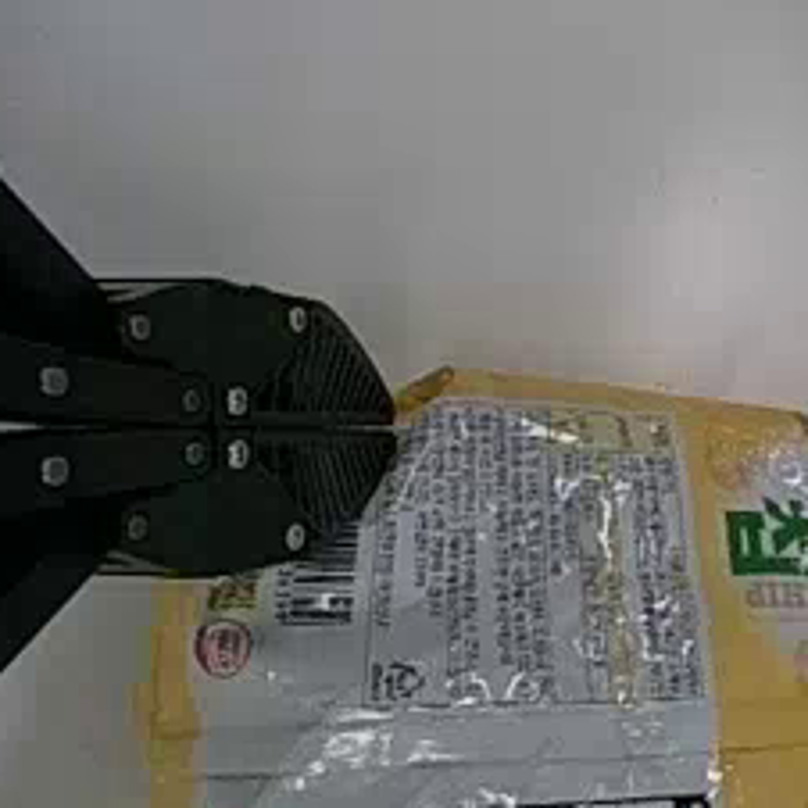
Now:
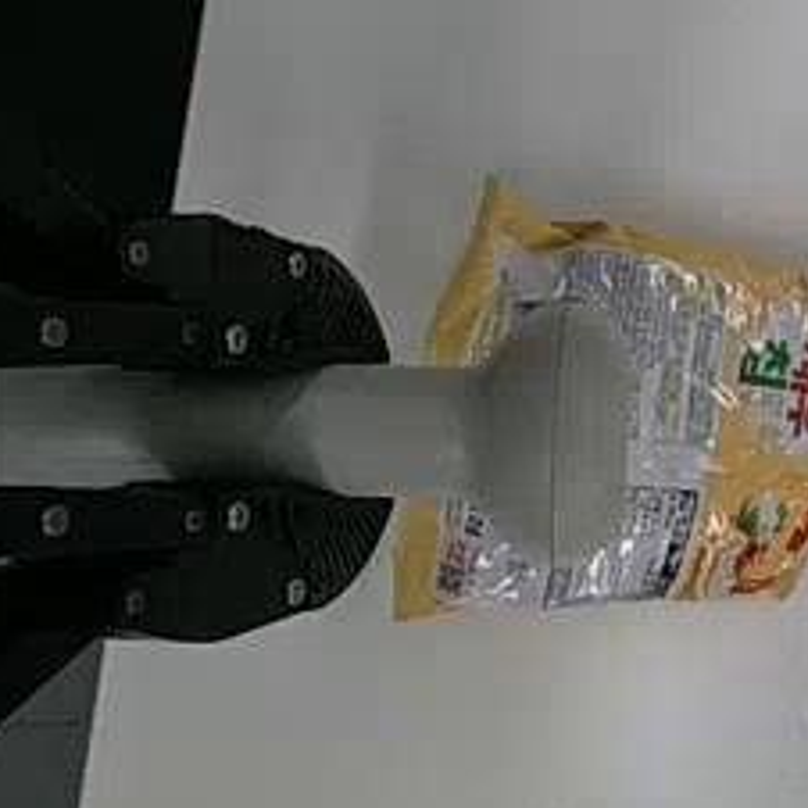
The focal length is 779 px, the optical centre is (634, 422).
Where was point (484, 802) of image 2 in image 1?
out of view
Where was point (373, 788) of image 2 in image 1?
out of view
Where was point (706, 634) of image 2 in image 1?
out of view
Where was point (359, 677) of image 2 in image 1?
out of view
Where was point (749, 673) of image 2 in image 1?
out of view
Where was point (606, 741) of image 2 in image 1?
out of view
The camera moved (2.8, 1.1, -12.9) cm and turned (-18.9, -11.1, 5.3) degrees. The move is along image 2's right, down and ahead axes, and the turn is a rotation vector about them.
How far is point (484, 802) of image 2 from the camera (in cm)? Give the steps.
In image 1: out of view, so can't triangulate
Estimated depth ≈ 39.8 cm
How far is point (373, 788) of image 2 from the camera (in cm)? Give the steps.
In image 1: out of view, so can't triangulate
Estimated depth ≈ 36.7 cm
